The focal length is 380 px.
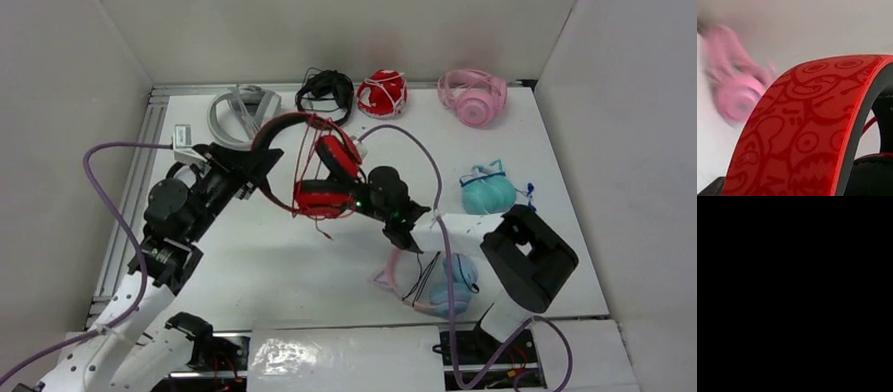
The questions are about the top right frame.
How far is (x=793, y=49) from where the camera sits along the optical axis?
3.070 feet

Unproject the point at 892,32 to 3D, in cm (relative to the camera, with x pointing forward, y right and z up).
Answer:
(90.3, 22.6, 15.0)

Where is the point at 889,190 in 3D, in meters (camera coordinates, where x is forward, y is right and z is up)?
(0.202, 0.052, -0.051)

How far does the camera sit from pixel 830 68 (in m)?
0.13

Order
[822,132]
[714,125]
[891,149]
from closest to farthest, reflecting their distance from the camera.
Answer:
[822,132] < [891,149] < [714,125]

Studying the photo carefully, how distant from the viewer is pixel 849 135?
0.340 feet

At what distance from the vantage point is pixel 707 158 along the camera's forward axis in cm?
69.7

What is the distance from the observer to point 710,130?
0.73m

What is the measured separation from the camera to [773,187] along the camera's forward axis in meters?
0.10

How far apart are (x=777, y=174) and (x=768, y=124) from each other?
0.062 feet

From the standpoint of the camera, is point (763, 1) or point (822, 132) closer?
point (822, 132)

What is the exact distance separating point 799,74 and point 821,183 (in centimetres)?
4.5

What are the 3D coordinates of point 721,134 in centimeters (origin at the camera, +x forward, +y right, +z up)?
(77.2, -15.3, -7.6)

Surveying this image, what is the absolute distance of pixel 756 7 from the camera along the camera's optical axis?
2.607 feet

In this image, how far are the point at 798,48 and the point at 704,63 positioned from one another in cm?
25.7

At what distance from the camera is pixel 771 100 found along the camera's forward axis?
0.410ft

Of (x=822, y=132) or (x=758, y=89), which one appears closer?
(x=822, y=132)

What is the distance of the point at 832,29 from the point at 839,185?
800 mm

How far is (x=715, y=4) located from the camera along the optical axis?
777 millimetres

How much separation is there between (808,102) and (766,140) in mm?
17

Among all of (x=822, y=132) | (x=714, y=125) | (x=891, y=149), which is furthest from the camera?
(x=714, y=125)

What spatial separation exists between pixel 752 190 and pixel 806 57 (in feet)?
2.89

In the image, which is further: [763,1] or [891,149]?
[763,1]
